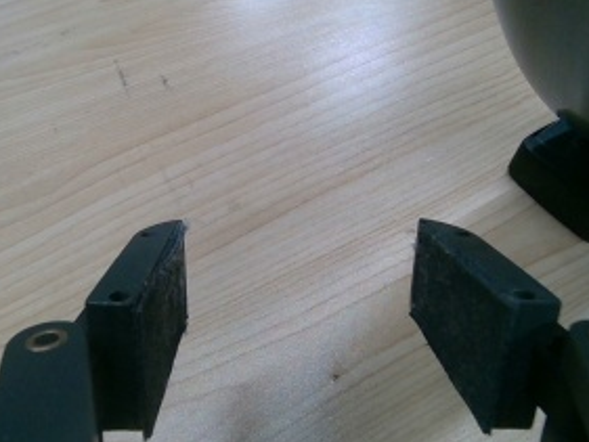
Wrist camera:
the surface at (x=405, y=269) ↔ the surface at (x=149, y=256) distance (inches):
4.3
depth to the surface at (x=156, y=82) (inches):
9.8
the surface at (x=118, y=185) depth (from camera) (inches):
8.0
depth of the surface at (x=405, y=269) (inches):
6.7
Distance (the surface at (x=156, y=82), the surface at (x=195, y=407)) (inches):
7.0
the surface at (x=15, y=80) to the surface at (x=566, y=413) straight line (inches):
11.9
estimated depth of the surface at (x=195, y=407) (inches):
5.6
